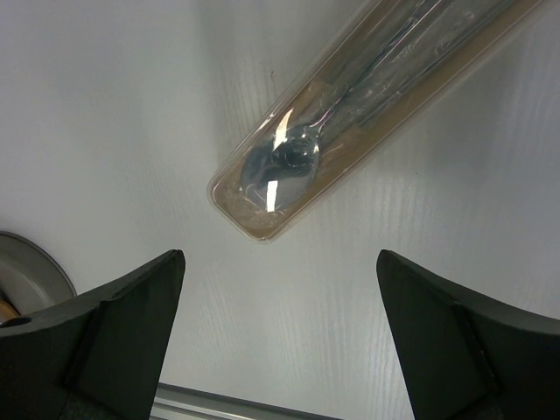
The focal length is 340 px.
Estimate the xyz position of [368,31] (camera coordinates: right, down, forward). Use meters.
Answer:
(0.037, -0.079, 0.148)

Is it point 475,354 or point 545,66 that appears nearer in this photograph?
point 475,354

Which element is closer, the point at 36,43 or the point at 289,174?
the point at 289,174

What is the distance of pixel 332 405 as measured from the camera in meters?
0.292

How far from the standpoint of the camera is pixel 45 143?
0.241 metres

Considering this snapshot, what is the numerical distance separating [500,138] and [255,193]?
0.408ft

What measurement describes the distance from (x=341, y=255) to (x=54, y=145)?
214 mm

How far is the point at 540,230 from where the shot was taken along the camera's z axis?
0.178 meters

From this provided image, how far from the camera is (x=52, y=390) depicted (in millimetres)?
66

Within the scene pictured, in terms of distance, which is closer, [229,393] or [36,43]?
[36,43]

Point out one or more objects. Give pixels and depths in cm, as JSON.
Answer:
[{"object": "pale oblong cutlery case", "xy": [350, 115], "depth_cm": 16.6}]

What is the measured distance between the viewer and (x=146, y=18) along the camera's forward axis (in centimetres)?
18.2

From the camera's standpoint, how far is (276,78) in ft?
0.586

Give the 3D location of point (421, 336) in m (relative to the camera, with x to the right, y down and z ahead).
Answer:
(0.042, 0.037, 0.104)

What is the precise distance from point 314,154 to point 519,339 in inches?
5.06

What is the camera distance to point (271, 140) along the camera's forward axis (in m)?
0.173

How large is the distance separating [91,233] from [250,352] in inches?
6.39

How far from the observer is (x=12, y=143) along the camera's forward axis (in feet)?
0.820
